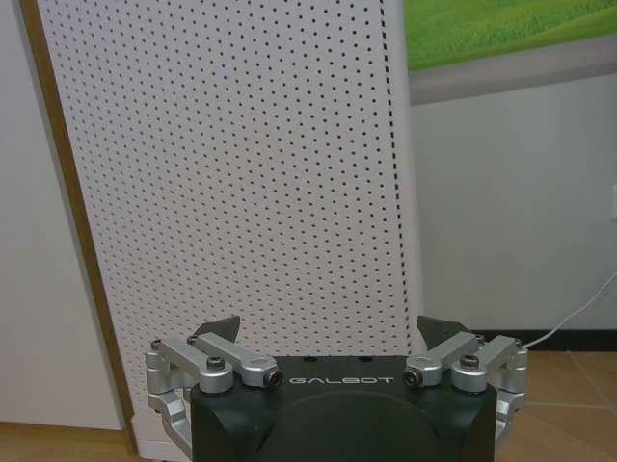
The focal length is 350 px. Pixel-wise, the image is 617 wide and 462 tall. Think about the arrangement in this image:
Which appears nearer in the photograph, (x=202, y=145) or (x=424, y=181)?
(x=202, y=145)

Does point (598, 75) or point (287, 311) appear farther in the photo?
point (598, 75)

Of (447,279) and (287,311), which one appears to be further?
(447,279)

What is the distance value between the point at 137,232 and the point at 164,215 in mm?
69

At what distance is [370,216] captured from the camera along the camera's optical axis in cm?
54.2

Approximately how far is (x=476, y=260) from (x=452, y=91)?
0.403m

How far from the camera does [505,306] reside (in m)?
0.853

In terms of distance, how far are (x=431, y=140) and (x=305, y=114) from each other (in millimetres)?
429

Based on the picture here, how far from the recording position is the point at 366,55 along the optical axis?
51.3 cm

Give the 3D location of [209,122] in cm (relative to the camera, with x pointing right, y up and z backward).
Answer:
(-14.5, 17.1, -56.9)

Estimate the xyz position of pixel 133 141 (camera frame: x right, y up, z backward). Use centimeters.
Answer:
(-28.8, 15.1, -61.0)

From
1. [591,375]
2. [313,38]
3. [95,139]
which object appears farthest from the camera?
[591,375]

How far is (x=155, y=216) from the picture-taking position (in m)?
0.630

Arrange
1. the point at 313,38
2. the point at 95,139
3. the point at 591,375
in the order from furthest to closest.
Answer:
the point at 591,375
the point at 95,139
the point at 313,38

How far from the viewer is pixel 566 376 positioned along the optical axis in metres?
0.813

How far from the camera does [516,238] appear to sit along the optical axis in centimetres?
81.8

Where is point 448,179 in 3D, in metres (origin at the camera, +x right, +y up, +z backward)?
(0.357, 0.116, -0.834)

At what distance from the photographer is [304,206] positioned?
560mm

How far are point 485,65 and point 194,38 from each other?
2.020ft

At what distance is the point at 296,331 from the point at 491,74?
0.692m

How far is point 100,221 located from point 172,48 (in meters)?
0.347

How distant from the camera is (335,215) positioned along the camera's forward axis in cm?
55.3

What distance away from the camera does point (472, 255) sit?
853 millimetres
